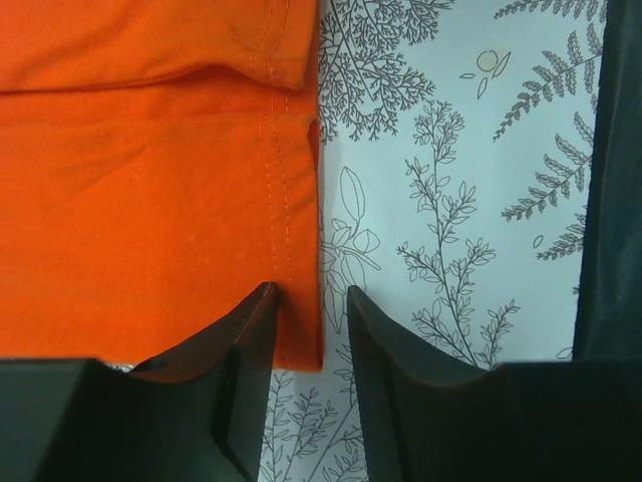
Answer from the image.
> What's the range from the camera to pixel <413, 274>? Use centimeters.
Approx. 14.9 centimetres.
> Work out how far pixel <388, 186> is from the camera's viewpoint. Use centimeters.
Approx. 14.8 centimetres.
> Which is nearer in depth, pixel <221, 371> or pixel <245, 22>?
Pixel <221, 371>.
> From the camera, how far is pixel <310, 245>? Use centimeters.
Approx. 15.0 centimetres.
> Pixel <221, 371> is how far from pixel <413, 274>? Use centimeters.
Approx. 9.6 centimetres.
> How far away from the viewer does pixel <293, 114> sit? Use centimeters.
Approx. 14.7 centimetres.
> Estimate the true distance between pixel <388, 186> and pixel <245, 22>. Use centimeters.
Approx. 7.9 centimetres.
